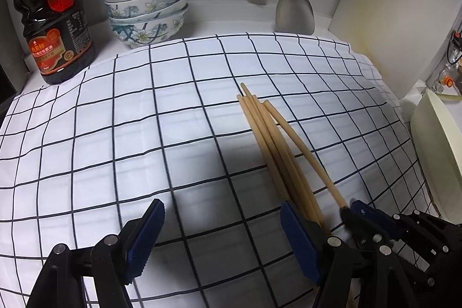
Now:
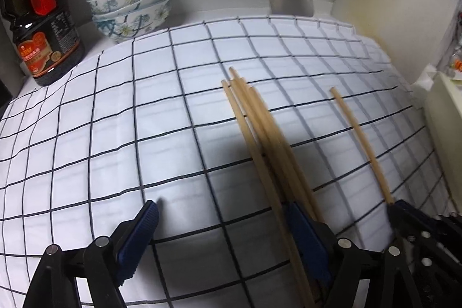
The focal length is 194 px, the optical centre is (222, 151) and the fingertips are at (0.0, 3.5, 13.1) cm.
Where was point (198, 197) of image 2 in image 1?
[223, 198]
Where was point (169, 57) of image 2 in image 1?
[186, 68]
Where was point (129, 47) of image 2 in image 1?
[146, 54]
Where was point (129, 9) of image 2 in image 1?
[148, 17]
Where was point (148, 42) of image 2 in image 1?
[165, 51]
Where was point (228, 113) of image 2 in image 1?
[245, 125]
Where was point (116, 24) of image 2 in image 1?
[135, 30]
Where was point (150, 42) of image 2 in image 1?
[167, 51]
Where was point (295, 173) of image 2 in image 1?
[300, 178]
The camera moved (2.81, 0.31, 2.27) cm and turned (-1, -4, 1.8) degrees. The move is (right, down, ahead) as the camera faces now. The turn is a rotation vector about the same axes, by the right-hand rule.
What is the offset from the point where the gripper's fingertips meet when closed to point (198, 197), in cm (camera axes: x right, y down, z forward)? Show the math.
Match in image 1: (223, 198)
Lens distortion: small
Without the rotation = (223, 198) rotated by (1, 4, -1.8) degrees = (238, 194)
Shift in x = 238 - 198 = 40 px
Pixels from centre = 238 - 222 = 16 px
Depth = (focal length * move right - pixels from centre * move ahead) / shift = (194 * 2.81 - 16 * 2.27) / 40 = (545.14 - 36.32) / 40 = 508.82 / 40 = 12.7 cm
Right of the camera = (x - centre x) * depth / focal length = (198 - 222) * 12.7 / 194 = -1.6 cm
Down from the camera = (y - centre y) * depth / focal length = (197 - 151) * 12.7 / 194 = 3.0 cm
From the fingertips = (right, down, depth) - fingertips = (-1.6, 3.0, 12.7) - (0.0, 3.5, 13.1) = (-1.6, -0.5, -0.4) cm
If I closed now, would that point be between the fingertips? yes
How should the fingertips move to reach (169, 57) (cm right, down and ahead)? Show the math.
Match in image 1: (186, 68)
Lens distortion: too large to triangulate
Estimated depth ≈ 19.1 cm
Right of the camera ≈ -5.9 cm
Down from the camera ≈ -10.4 cm
From the fingertips = (right, down, depth) - fingertips = (-5.9, -10.4, 19.1) - (0.0, 3.5, 13.1) = (-5.9, -13.9, 6.0) cm
If I closed now, would that point be between the fingertips? no
